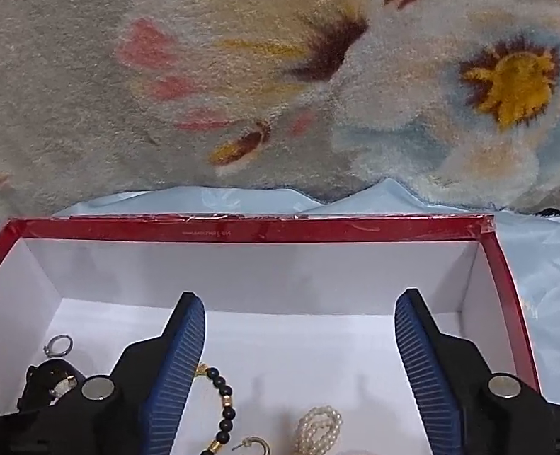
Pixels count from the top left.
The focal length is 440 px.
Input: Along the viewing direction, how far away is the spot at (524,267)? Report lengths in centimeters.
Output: Approx. 27.1 cm.
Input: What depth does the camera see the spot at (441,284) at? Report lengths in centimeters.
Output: Approx. 25.8 cm.
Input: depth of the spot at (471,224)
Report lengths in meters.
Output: Approx. 0.222 m.
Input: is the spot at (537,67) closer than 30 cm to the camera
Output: Yep.
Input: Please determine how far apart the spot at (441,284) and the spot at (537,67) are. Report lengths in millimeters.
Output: Approx. 152 mm.
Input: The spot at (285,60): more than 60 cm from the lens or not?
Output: Nope.
